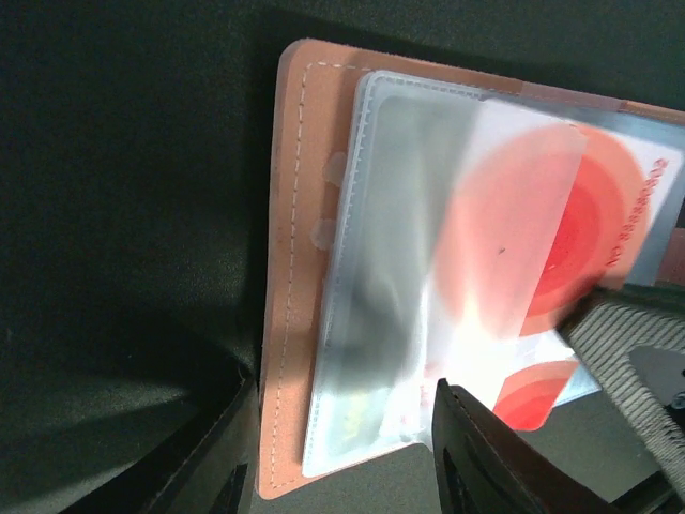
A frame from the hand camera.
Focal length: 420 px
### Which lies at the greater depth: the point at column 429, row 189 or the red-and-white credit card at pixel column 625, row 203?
the red-and-white credit card at pixel column 625, row 203

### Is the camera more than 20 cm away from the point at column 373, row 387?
no

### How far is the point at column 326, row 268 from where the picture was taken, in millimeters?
84 mm

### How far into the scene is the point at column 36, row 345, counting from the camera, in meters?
0.071 m

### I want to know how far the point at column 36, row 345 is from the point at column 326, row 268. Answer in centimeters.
5.2 cm

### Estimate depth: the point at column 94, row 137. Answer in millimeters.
64 mm

